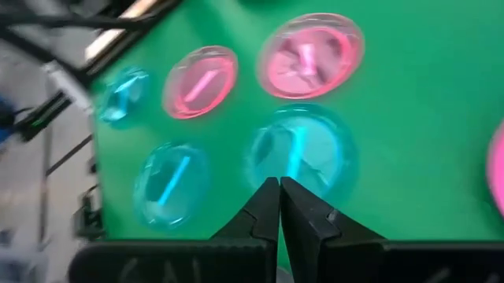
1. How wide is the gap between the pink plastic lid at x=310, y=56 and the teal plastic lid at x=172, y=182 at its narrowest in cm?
~14.8 centimetres
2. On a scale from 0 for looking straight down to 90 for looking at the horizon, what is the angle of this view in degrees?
~35°
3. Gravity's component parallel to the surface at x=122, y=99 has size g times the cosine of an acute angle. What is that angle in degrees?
~87°
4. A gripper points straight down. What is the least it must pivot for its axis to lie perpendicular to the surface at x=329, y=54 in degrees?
~3°
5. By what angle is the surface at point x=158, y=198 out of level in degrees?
~2°
